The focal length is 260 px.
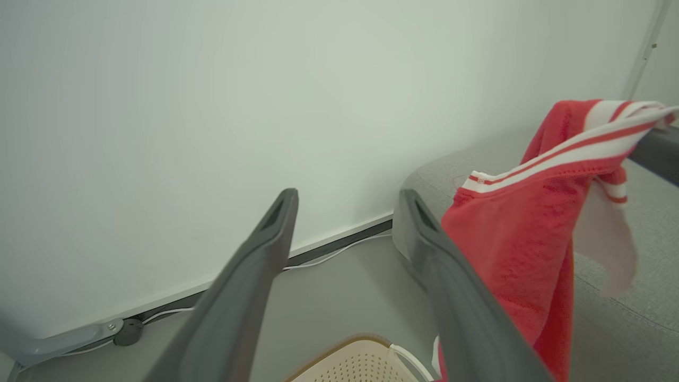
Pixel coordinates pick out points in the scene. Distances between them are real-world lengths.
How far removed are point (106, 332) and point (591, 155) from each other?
792 mm

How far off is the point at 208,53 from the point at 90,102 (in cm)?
19.1

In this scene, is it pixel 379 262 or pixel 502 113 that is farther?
pixel 502 113

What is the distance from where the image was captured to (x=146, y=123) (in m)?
0.425

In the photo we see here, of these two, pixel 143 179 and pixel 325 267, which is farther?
pixel 325 267

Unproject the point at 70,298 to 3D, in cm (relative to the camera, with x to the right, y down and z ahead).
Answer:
(-53.3, 22.8, 48.1)

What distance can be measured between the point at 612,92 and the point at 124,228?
6.022 ft

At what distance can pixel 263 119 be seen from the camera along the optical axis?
51.9 centimetres

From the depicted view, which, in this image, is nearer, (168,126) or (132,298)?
(168,126)

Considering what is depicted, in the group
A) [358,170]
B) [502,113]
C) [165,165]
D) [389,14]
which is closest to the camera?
[165,165]

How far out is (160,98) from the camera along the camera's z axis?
0.419 meters

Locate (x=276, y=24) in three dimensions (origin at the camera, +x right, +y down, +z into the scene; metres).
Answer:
(-0.110, -0.283, 0.451)

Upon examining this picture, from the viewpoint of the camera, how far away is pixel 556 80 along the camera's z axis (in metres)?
0.934

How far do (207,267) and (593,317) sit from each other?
0.698 m

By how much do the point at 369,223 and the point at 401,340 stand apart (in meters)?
0.331

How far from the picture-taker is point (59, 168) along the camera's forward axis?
1.276 feet

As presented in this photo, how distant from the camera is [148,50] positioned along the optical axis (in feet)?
1.255

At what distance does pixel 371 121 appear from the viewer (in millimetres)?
648

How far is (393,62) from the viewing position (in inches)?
23.47

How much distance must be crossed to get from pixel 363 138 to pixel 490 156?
0.292 meters

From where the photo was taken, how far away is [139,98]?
0.404m

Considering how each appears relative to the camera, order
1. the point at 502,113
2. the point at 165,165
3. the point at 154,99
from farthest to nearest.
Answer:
the point at 502,113
the point at 165,165
the point at 154,99

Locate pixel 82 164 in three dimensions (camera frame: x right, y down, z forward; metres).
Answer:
(-0.419, -0.033, 0.403)
